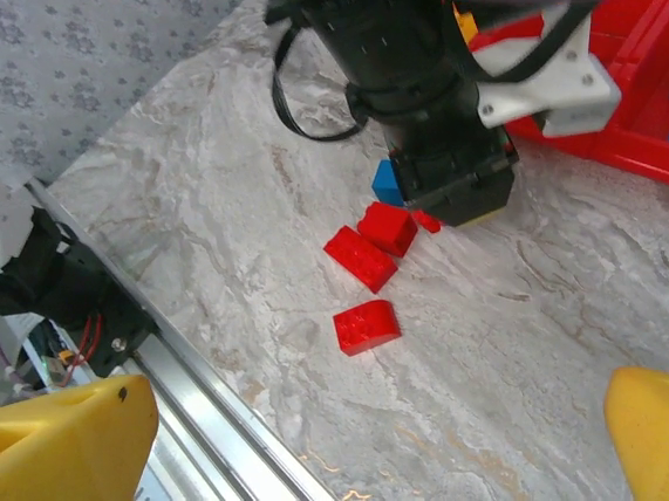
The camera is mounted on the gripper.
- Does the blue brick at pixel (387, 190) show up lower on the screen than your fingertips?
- no
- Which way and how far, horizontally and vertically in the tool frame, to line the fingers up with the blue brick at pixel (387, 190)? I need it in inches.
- right: 0.4 inches; down: 3.2 inches
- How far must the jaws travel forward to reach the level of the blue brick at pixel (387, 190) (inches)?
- about 12.6 inches
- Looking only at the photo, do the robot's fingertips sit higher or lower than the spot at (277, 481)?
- higher
